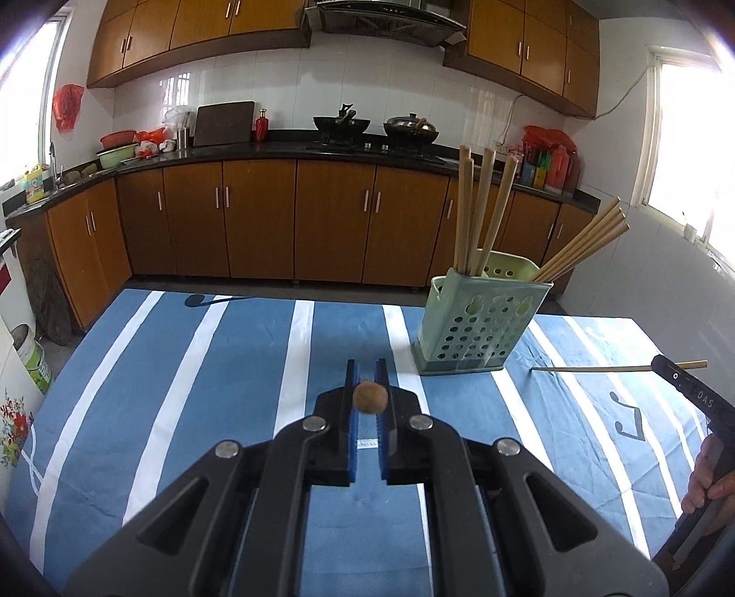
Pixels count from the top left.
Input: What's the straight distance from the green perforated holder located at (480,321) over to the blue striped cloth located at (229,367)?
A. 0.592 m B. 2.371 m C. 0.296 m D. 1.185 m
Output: C
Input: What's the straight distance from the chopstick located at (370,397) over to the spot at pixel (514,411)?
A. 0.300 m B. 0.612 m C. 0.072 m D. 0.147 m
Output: A
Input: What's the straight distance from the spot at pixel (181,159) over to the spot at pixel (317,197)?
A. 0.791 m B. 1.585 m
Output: A
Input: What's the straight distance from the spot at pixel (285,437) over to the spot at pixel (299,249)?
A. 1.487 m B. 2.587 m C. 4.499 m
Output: A
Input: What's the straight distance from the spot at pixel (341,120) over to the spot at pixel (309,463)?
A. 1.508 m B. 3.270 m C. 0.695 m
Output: A
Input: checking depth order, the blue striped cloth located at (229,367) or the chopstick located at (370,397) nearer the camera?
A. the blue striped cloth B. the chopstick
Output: B
